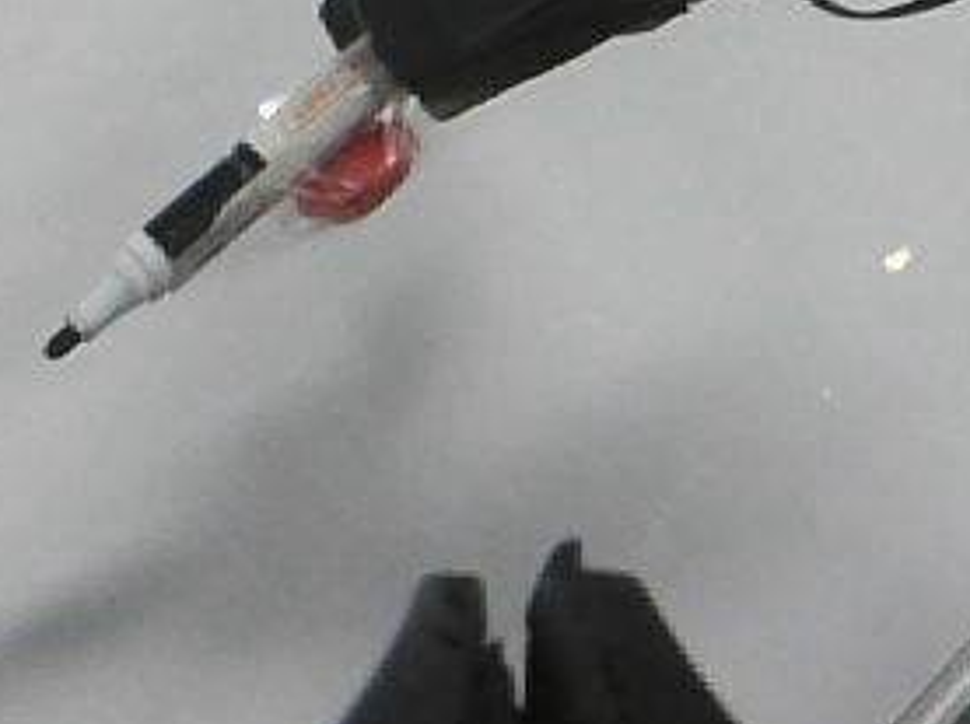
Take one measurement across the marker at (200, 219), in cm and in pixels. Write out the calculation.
Real size ≈ 9.0 cm
Edge pixels: (47, 355), (378, 64)
Apparent size = √((378 − 47)² + (355 − 64)²) = 441 px
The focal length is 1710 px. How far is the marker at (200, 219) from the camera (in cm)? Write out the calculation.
Depth = focal length × real size / apparent size = 1710 × 9.0 / 441 = 34.9 cm
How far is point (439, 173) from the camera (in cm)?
50.8
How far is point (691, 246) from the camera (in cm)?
57.1
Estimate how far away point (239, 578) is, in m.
0.443
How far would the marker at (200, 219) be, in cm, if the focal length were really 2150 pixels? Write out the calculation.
Depth = focal length × real size / apparent size = 2150 × 9.0 / 441 = 43.9 cm
